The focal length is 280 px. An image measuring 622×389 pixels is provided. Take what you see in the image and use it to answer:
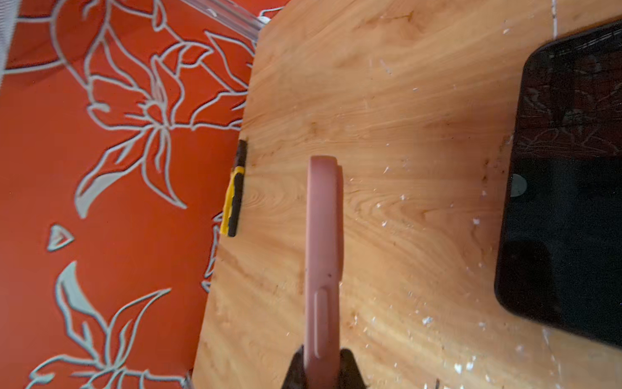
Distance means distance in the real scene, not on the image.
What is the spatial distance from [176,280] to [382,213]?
0.519 metres

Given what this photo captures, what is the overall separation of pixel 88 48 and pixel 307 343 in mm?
645

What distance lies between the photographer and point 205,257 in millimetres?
638

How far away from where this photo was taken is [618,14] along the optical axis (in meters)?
0.148

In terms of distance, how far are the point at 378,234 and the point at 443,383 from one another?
4.51 inches

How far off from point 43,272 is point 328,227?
61.6cm

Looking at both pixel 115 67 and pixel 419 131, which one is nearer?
pixel 419 131

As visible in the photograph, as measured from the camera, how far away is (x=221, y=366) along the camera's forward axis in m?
0.477

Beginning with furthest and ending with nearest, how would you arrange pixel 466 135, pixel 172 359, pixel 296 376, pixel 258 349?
pixel 172 359, pixel 258 349, pixel 466 135, pixel 296 376

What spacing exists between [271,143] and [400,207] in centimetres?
29.1

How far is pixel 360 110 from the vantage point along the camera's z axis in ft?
1.011

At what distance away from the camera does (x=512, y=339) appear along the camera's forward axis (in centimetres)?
15.7

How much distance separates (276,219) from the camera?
16.44 inches

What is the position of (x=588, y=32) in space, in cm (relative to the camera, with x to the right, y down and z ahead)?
(15.2, -8.3, 15.0)

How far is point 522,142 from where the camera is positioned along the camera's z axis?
16.5 centimetres

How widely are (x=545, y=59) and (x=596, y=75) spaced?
28mm

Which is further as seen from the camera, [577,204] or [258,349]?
[258,349]

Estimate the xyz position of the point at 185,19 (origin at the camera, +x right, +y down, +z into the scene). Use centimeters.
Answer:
(-25.5, -33.4, 60.0)

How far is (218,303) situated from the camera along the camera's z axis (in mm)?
543

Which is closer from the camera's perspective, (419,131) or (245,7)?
(419,131)

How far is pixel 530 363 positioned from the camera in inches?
5.84

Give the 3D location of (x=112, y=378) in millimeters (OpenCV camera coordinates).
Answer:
(-379, 330, 548)

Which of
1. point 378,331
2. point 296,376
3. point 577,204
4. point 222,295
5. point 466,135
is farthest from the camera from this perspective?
point 222,295
